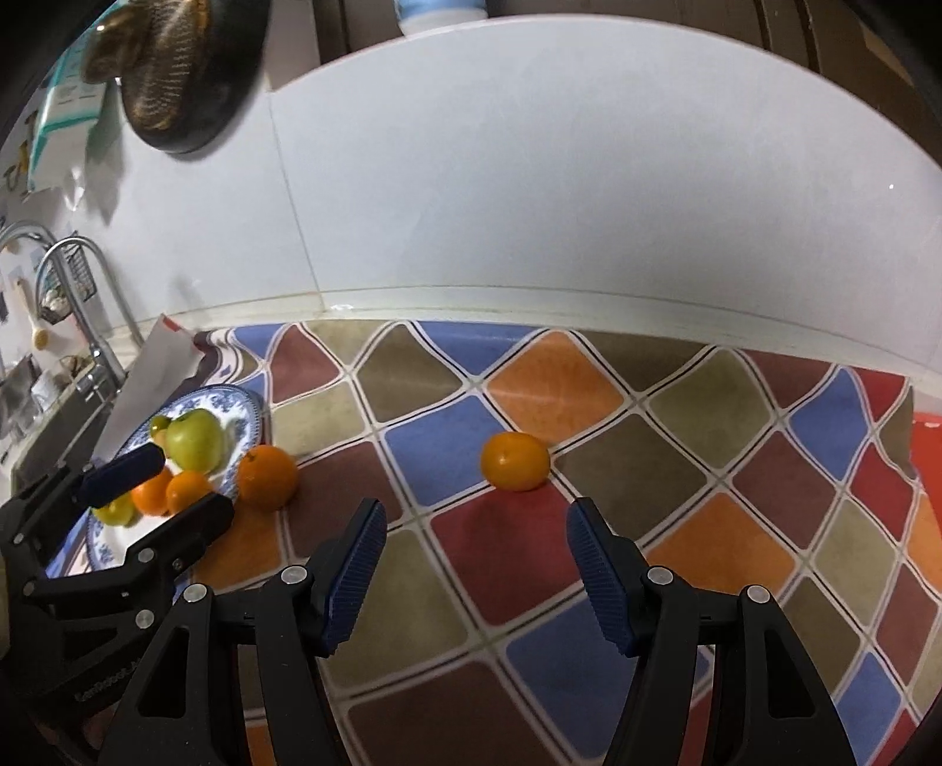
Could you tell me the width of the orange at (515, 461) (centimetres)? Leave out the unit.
3.6

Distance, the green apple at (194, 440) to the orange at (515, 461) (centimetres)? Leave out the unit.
21.7

